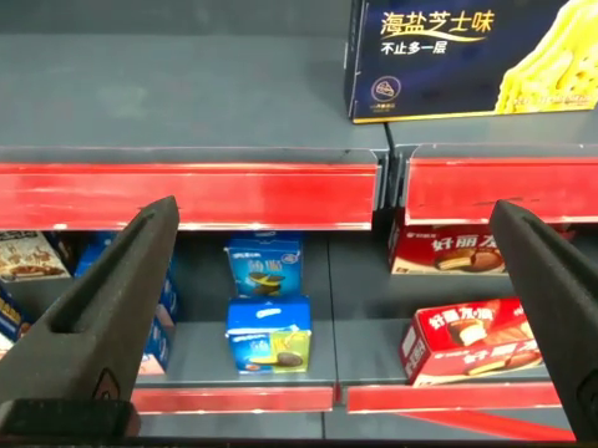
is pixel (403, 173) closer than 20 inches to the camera yes
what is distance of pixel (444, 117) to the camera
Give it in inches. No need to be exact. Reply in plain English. Relative to the camera, pixel (444, 117) sits at a depth of 9 inches.
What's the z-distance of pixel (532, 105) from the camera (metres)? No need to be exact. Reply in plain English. The distance from the camera to pixel (532, 105) is 0.24 metres.
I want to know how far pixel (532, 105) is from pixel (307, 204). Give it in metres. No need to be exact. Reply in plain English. The Euclidean distance from pixel (532, 105) to pixel (307, 204) measures 0.15 metres.
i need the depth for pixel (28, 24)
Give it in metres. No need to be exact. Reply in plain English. The z-distance from the camera to pixel (28, 24) is 0.34 metres.
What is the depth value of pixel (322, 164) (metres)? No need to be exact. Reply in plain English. The distance between the lens and pixel (322, 164) is 0.22 metres.
